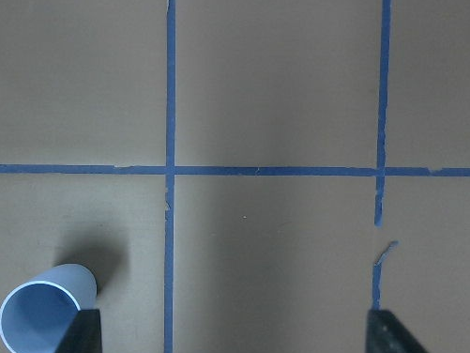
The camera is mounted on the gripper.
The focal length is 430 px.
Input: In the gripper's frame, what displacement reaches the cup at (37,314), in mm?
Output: 168 millimetres to the left, 116 millimetres down and 250 millimetres forward
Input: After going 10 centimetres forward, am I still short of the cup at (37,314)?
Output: Yes
